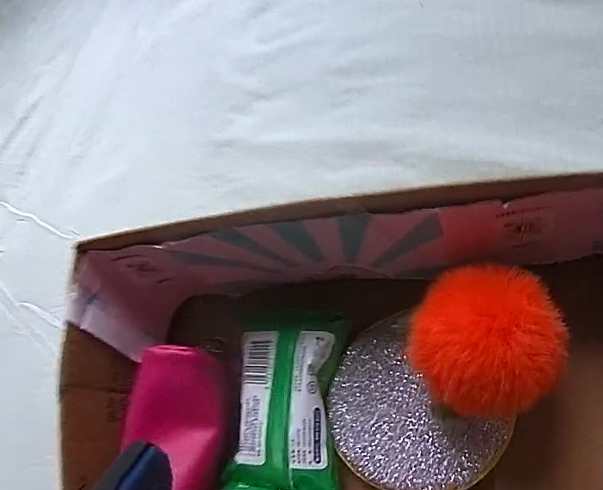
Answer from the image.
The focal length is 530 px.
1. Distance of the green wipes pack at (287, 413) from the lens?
~27.0 centimeters
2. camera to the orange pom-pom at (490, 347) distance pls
~20.1 centimeters
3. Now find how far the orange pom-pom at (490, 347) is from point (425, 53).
~22.8 centimeters
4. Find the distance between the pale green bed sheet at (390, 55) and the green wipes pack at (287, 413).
~25.1 centimeters
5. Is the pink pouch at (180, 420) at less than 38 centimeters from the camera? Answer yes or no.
Yes
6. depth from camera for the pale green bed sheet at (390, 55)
~35.6 centimeters
